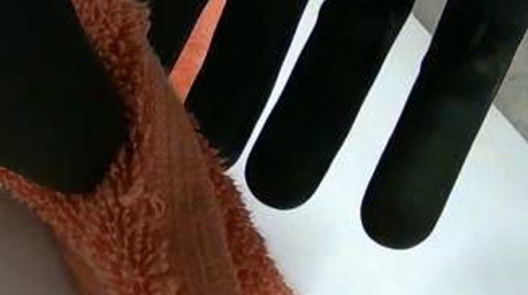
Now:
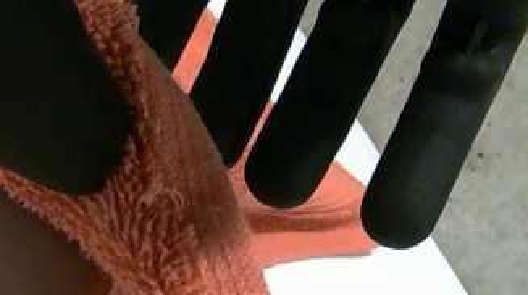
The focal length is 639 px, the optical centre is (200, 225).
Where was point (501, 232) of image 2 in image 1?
out of view
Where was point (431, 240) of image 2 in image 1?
[521, 138]
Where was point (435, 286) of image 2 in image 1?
out of view
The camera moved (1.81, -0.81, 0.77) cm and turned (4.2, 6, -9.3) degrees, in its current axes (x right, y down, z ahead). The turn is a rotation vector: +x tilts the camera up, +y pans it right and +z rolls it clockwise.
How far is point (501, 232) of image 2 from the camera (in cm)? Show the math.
Match in image 1: out of view, so can't triangulate
Depth by eye ≈ 59.4 cm
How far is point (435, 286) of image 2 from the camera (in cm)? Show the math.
Match in image 1: out of view, so can't triangulate
Depth by eye ≈ 52.2 cm
